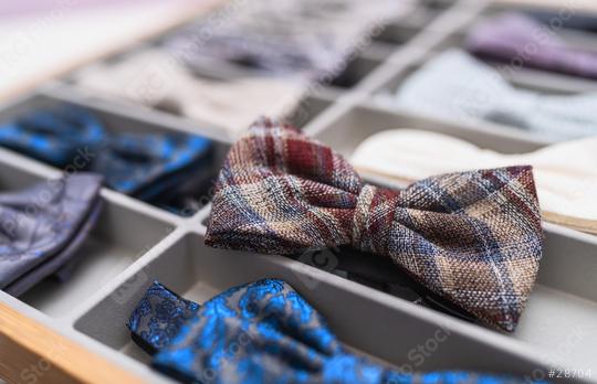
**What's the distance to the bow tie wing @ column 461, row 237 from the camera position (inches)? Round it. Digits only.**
11

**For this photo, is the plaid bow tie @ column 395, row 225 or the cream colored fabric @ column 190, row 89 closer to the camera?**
plaid bow tie

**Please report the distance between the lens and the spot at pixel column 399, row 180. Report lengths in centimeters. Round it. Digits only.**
33

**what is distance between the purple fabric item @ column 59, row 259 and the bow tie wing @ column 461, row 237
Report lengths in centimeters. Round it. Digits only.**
14

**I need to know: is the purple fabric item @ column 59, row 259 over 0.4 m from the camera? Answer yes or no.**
No.

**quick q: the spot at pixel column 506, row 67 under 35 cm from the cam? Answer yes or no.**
No.

